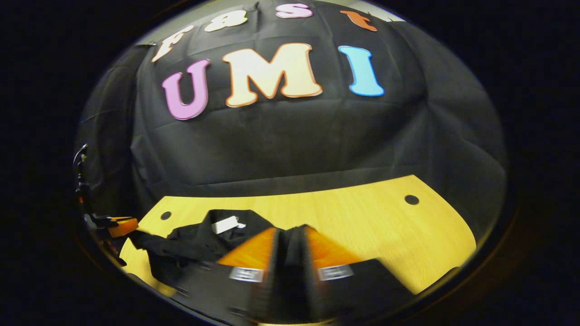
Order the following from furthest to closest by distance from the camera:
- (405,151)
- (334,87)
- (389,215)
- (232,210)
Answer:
(405,151), (334,87), (232,210), (389,215)

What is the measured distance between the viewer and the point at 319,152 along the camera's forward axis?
0.599 meters

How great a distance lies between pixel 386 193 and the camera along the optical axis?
1.319ft

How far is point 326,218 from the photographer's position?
357 mm

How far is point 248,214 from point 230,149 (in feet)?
1.140

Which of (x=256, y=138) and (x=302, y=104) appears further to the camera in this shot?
(x=256, y=138)

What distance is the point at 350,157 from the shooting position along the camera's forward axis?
2.008 ft

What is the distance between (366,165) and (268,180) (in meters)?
0.464

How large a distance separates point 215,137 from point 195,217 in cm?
36.8

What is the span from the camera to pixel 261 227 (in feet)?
1.072

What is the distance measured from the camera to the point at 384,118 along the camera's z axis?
19.90 inches

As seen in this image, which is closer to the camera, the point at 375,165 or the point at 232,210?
the point at 232,210

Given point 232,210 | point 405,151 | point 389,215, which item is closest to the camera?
point 389,215

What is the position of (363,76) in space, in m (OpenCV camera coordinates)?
(0.312, -0.466, 0.412)

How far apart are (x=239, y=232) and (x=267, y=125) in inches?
17.04

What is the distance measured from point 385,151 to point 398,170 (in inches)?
6.79

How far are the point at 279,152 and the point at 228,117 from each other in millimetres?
266

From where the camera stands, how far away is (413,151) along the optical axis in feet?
1.913

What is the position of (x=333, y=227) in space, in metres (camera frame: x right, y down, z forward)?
(0.111, 0.133, 0.323)

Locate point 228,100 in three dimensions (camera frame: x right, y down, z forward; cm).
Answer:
(-22.5, -33.8, 47.5)

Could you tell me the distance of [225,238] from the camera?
308 millimetres

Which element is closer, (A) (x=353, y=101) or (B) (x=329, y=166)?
(A) (x=353, y=101)

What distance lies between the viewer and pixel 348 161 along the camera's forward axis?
62.1 cm
